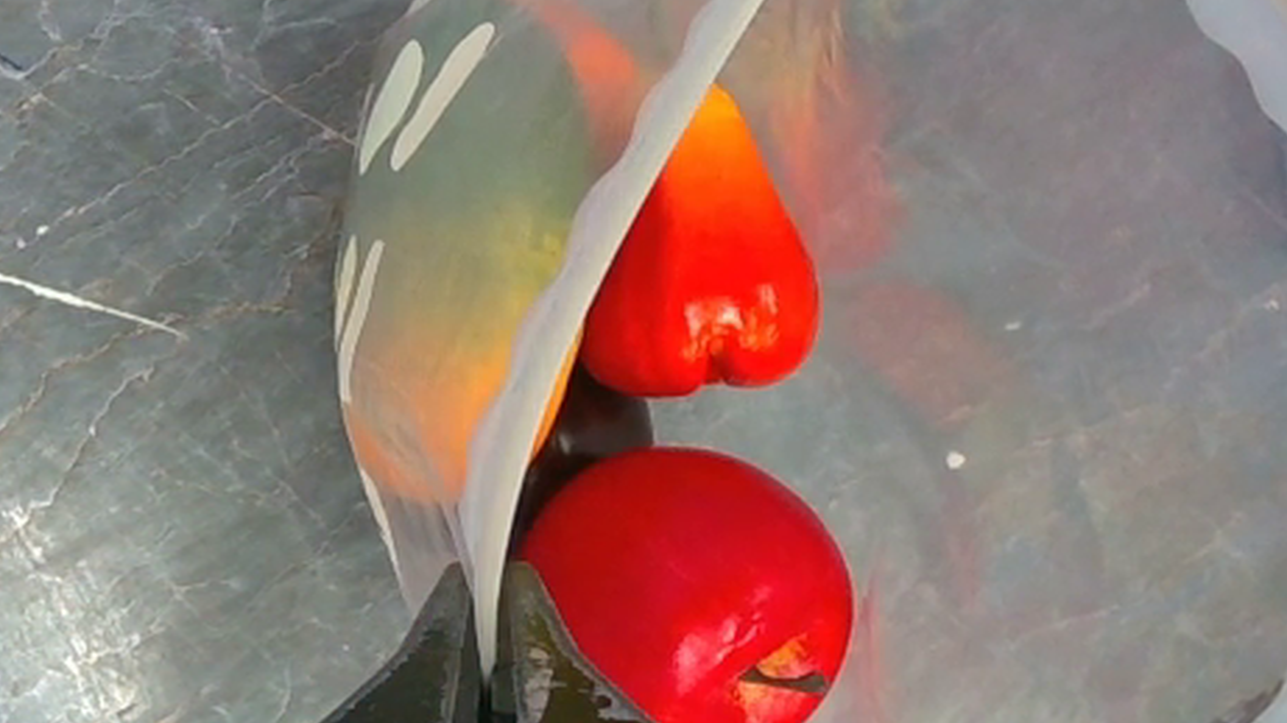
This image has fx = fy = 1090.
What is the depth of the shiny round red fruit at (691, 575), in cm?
25.0
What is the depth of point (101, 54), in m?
0.316
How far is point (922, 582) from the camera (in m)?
0.400
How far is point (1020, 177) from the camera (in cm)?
39.8
